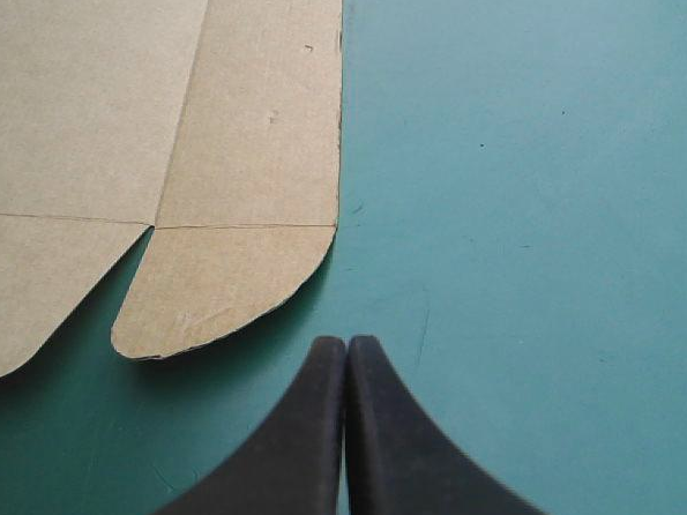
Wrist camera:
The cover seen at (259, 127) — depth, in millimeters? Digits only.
338

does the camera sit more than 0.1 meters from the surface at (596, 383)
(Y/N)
Y

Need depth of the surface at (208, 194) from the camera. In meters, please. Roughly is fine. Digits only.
0.31

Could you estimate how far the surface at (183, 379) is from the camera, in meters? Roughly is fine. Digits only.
0.26

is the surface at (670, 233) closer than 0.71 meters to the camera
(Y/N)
Y

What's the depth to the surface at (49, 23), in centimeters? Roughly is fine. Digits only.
40

